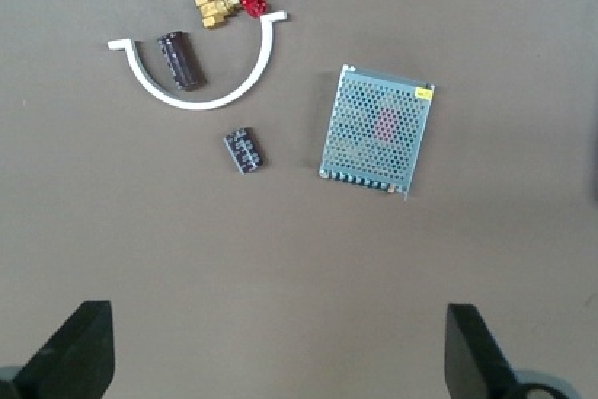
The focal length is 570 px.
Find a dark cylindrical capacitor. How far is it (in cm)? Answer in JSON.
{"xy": [175, 45], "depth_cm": 61.4}
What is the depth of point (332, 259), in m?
0.668
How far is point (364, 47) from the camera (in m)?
0.636
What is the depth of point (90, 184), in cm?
66.4
